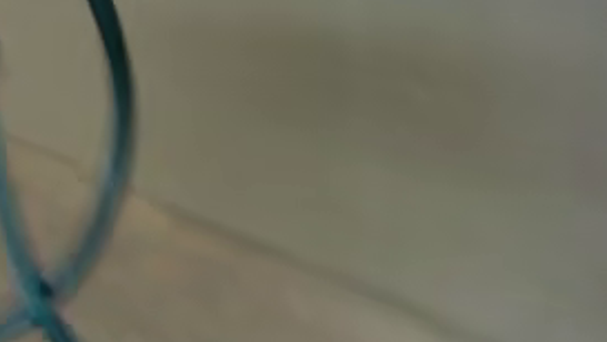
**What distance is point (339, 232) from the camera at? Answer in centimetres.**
60.1 cm

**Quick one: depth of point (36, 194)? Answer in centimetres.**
78.1 cm

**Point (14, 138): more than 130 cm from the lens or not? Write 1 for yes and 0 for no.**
0

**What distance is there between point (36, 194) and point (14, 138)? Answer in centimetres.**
12.5 cm

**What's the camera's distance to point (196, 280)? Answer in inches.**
26.0 in

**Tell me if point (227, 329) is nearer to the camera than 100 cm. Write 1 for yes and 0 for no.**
1

